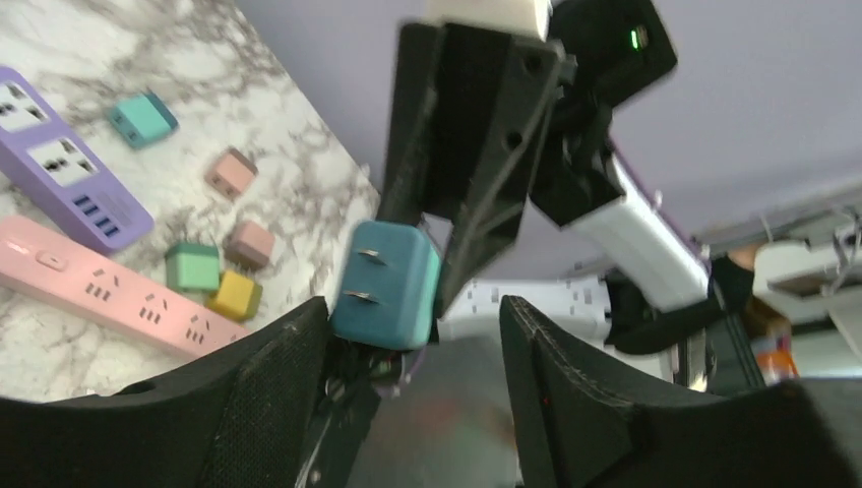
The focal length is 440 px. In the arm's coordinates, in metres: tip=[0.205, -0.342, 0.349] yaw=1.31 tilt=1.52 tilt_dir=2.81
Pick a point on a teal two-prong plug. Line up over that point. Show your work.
Teal two-prong plug: at (381, 317)
Where the gripper would land: (42, 436)
Offset right in the image ≈ -0.010 m, after correcting for the viewing angle (in raw pixels, the point is right of the landing spot)
Offset up in the image ≈ -0.007 m, after correcting for the viewing angle (in raw pixels, the point is above the landing spot)
Image right, in the arm's axes = (cos(yaw), sin(yaw)) = (cos(1.31), sin(1.31)) = (0.258, 0.966)
Image up, in the arm's axes = (-sin(yaw), cos(yaw)) = (-0.966, 0.258)
Move = offset right × image right + offset up × image up = -0.010 × (0.258, 0.966) + (-0.007) × (-0.966, 0.258) = (0.004, -0.011) m
Target = tip + move = (0.205, -0.342) + (0.004, -0.011) = (0.209, -0.353) m
Length of the move = √(0.004² + (-0.011)²) = 0.012 m
Lined up before the move (within 0.02 m)? 0.012 < 0.02, so yes
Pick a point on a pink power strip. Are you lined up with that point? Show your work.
Pink power strip: at (52, 269)
Where the gripper would land: (42, 436)
Offset right in the image ≈ -0.049 m, after correcting for the viewing angle (in raw pixels, the point is right of the landing spot)
Offset up in the image ≈ 0.105 m
Image right, in the arm's axes = (cos(yaw), sin(yaw)) = (cos(1.31), sin(1.31)) = (0.258, 0.966)
Image up, in the arm's axes = (-sin(yaw), cos(yaw)) = (-0.966, 0.258)
Move = offset right × image right + offset up × image up = -0.049 × (0.258, 0.966) + 0.105 × (-0.966, 0.258) = (-0.114, -0.020) m
Target = tip + move = (0.205, -0.342) + (-0.114, -0.020) = (0.091, -0.362) m
Length of the move = √((-0.114)² + (-0.020)²) = 0.116 m
Lined up (within 0.02 m)? 0.116 ≥ 0.02, so no
